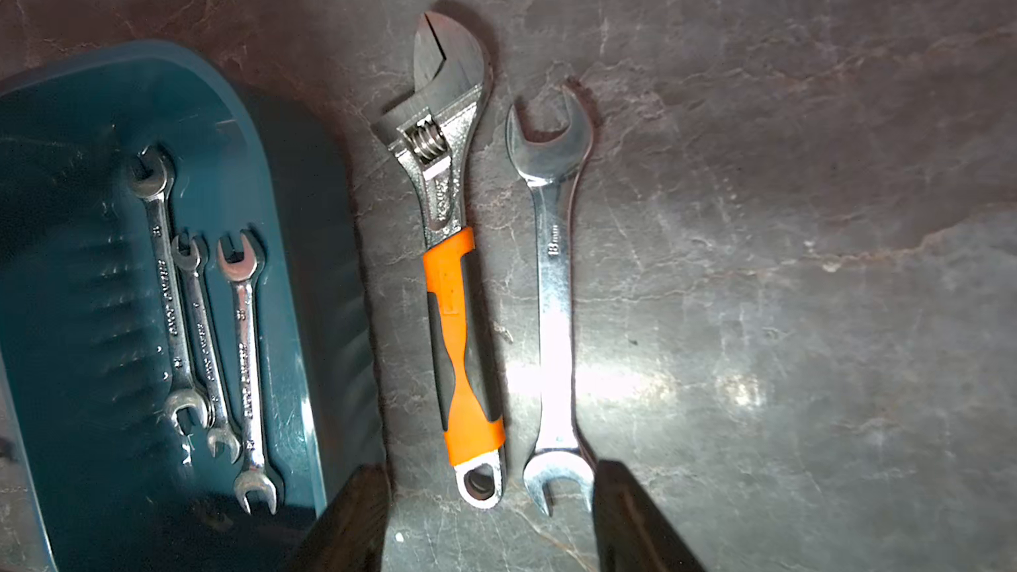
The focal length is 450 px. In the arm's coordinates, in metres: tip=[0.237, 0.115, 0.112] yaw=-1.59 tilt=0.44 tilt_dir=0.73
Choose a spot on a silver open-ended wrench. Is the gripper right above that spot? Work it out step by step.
Silver open-ended wrench: at (551, 161)
Where the gripper would land: (559, 333)
Offset right in the image ≈ -0.004 m
Offset up in the image ≈ 0.068 m
Image right, in the arm's axes = (cos(yaw), sin(yaw)) = (cos(-1.59), sin(-1.59)) = (-0.019, -1.000)
Image up, in the arm's axes = (-sin(yaw), cos(yaw)) = (1.000, -0.019)
Move = offset right × image right + offset up × image up = -0.004 × (-0.019, -1.000) + 0.068 × (1.000, -0.019) = (0.068, 0.003) m
Goal = tip + move = (0.237, 0.115) + (0.068, 0.003) = (0.305, 0.118) m
Length of the move = √(0.068² + 0.003²) = 0.068 m
Lined up (within 0.02 m)? 0.068 ≥ 0.02, so no
